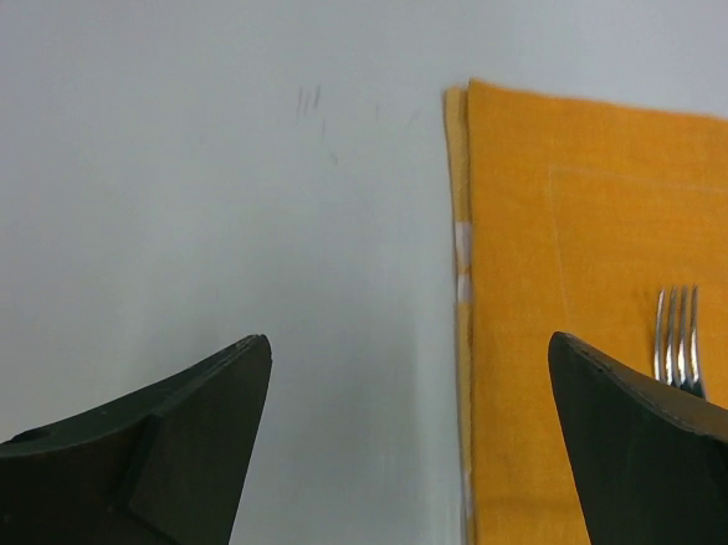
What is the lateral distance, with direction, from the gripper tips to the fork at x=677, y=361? Should be 12.8cm to the right.
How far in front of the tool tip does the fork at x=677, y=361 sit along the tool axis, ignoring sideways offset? 3.8cm forward.
